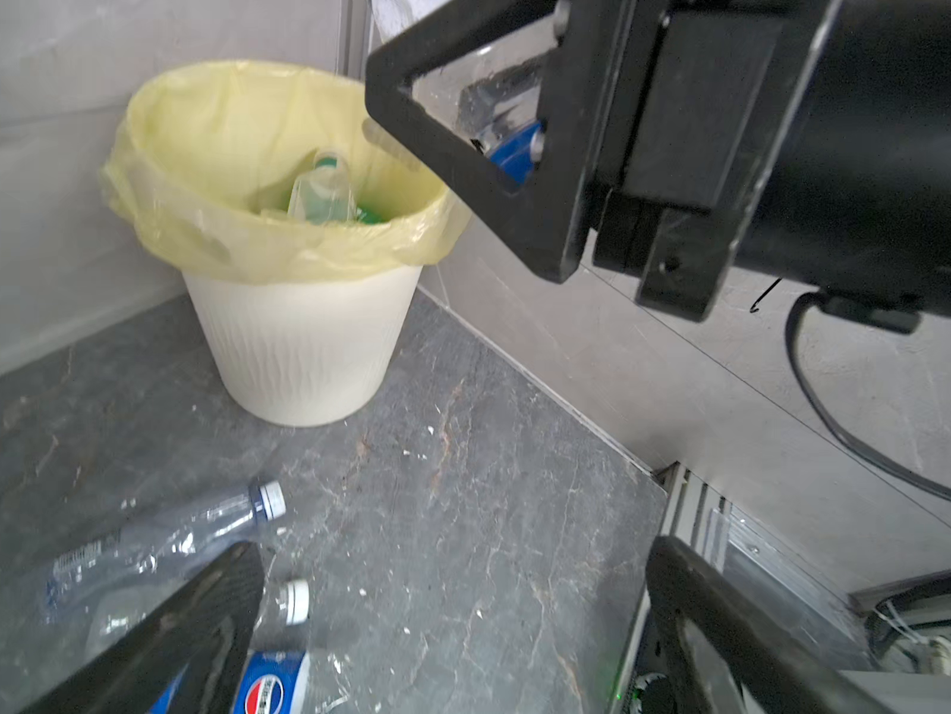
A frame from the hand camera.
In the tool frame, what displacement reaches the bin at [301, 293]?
left: 12.1 centimeters; down: 2.5 centimeters; forward: 23.9 centimeters
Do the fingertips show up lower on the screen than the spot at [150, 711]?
no
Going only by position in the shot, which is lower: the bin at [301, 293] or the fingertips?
the fingertips
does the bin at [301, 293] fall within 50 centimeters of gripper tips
yes
